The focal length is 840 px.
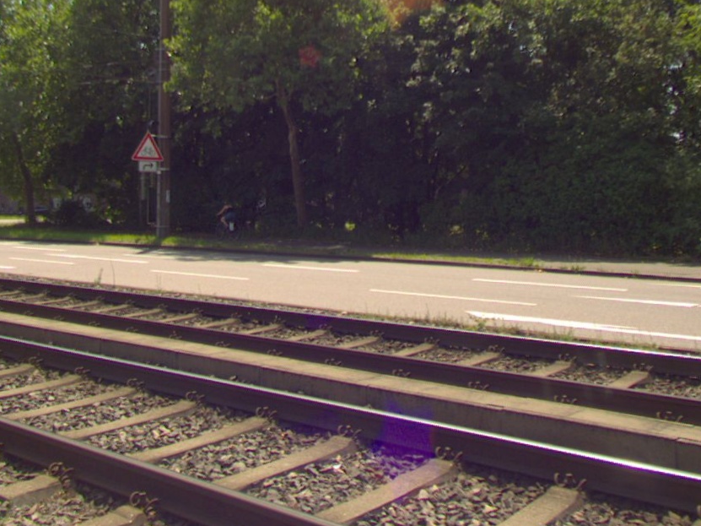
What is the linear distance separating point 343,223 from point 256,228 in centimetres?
400

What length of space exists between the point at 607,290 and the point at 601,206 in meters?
8.79

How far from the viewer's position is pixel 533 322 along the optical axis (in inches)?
412

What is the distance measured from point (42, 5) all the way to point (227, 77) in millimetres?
23022

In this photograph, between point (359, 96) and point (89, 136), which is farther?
point (89, 136)

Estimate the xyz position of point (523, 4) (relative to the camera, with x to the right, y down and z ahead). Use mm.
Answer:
(5317, -7715, 25595)

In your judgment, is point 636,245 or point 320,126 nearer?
point 636,245

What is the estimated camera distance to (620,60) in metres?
23.6

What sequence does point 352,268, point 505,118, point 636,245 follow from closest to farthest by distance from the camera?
point 352,268
point 636,245
point 505,118

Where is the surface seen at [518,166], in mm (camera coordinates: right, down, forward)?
(5108, -2876, 25842)

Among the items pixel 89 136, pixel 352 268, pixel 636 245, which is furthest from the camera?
pixel 89 136

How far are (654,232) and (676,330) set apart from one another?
13316mm

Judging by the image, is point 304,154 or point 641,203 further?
point 304,154

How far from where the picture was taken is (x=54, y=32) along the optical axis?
3786 cm

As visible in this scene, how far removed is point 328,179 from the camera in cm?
3679

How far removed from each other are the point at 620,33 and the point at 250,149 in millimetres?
19347

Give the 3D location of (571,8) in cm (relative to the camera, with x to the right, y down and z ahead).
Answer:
(657, -734, 2483)

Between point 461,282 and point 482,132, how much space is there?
36.2 ft

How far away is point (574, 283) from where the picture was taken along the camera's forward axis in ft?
56.3

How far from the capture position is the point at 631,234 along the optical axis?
23079mm

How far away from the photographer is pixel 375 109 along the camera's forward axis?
90.2 ft

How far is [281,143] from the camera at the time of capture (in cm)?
3557

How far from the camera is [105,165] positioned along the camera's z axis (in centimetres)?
4275
